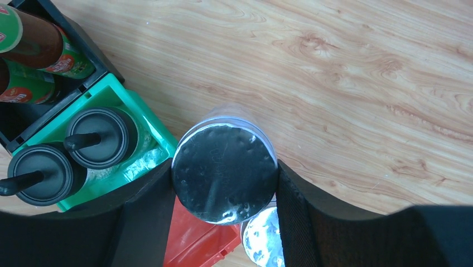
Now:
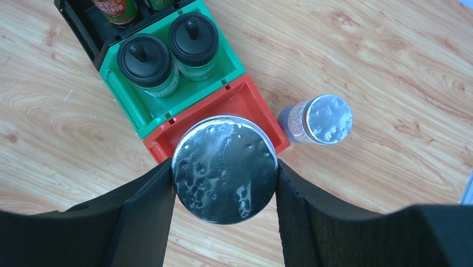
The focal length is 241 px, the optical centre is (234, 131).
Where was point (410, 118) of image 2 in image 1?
[412, 156]
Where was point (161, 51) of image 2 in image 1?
[60, 164]
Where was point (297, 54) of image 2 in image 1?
[258, 100]
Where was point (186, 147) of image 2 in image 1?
moved
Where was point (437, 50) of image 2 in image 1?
[445, 63]
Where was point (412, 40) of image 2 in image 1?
[410, 55]
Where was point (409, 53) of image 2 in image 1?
[406, 73]
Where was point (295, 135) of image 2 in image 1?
hidden
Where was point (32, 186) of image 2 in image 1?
out of view
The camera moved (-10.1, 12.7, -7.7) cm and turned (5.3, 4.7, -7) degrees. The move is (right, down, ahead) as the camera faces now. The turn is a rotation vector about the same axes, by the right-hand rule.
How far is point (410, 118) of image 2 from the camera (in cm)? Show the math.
Same point in image 1: (412, 156)
Lens distortion: small
Corrected for the turn = (412, 156) rotated by (-5.3, -4.7, 7) degrees = (380, 196)
Disparity in y = 196 - 118 = 78 px
Pixels from centre = 196 - 131 = 65 px
Depth = (focal length * move down - pixels from centre * move ahead) / disparity = (241 * 12.7 - 65 * (-7.7)) / 78 = (3060.7 - (-500.5)) / 78 = 3561.2 / 78 = 45.7 cm
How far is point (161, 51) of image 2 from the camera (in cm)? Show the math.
Same point in image 1: (60, 164)
Lens distortion: small
Corrected for the turn = (60, 164) rotated by (-5.3, -4.7, 7) degrees = (21, 165)
Disparity in x = 21 - 161 = -140 px
Pixels from centre = 21 - 234 = -213 px
Depth = (focal length * move right - pixels from centre * move ahead) / disparity = (241 * (-10.1) - (-213) * (-7.7)) / (-140) = (-2434.1 - 1640.1) / (-140) = -4074.2 / (-140) = 29.1 cm
